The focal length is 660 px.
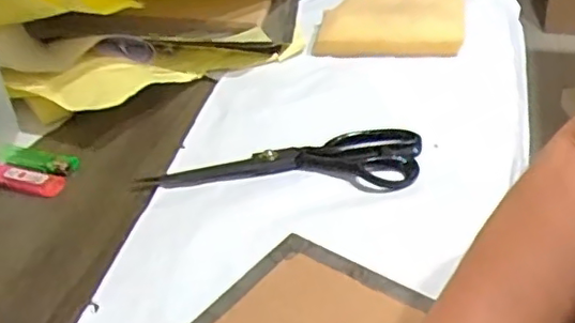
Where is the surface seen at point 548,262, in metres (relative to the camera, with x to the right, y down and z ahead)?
(0.137, 0.053, 0.347)

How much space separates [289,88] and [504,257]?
1.275ft

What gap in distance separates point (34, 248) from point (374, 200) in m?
0.278

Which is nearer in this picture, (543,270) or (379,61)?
(543,270)

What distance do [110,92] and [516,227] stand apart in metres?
0.409

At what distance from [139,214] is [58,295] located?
0.322ft

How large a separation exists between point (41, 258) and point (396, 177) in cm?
29.6

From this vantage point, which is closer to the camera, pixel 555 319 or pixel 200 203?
pixel 555 319

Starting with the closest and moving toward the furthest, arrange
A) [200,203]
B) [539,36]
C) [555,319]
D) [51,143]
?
1. [555,319]
2. [200,203]
3. [51,143]
4. [539,36]

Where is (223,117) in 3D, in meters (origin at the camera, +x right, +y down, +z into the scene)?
(-0.065, -0.045, 0.665)

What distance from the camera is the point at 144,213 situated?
54.0 centimetres

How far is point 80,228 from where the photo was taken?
54.7cm

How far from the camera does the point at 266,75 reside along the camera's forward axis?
0.738 meters

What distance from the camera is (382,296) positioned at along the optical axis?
447 millimetres

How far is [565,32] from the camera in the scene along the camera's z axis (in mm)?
2441

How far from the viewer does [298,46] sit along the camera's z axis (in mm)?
770

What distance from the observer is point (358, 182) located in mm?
560

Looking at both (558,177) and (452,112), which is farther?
(452,112)

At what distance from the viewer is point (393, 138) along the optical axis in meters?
0.601

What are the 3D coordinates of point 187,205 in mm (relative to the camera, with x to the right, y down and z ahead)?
(-84, 38, 559)

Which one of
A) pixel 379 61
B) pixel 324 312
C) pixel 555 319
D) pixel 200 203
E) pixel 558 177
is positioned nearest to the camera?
pixel 555 319

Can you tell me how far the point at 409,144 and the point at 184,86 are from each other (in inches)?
9.85

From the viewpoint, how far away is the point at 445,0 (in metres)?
0.831
